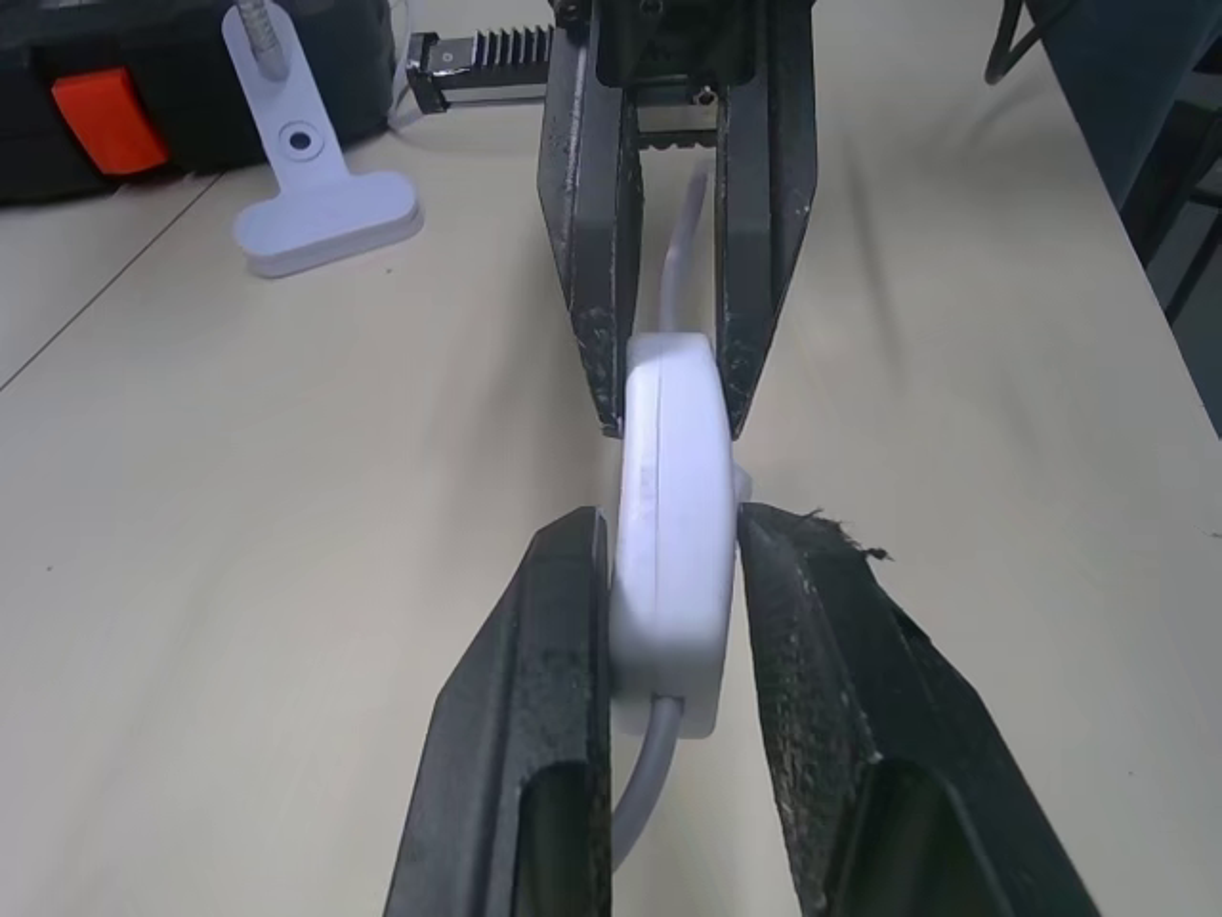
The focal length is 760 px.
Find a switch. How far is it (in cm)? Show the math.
Position in the image: (673, 488)
Edge pixels: (620, 512), (736, 521)
Span in pixels = √((736 − 620)² + (521 − 512)²) = 116 px
Real span ≈ 1.4 cm
Depth = focal length × real span ÷ span in pixels = 760 × 1.4 ÷ 116 = 9.2 cm
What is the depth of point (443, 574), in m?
0.198
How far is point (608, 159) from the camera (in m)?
0.114
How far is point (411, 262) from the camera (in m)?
0.299
